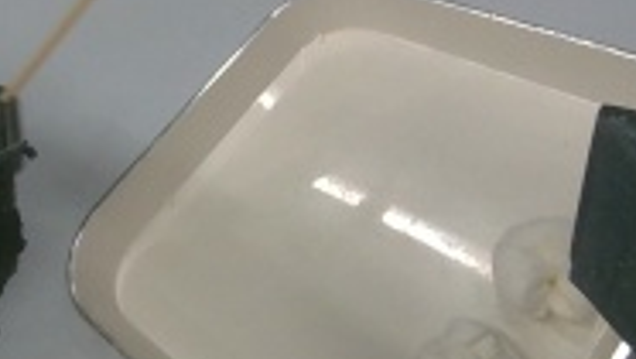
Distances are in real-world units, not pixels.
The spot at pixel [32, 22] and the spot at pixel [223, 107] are 15 centimetres apart.
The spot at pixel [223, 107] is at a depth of 26 centimetres.
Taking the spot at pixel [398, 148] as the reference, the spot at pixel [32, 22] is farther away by 10 centimetres.
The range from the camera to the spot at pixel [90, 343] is 23 centimetres.
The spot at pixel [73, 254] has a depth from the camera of 23 centimetres.
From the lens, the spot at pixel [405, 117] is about 25 centimetres away.
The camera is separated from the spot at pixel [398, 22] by 26 centimetres.
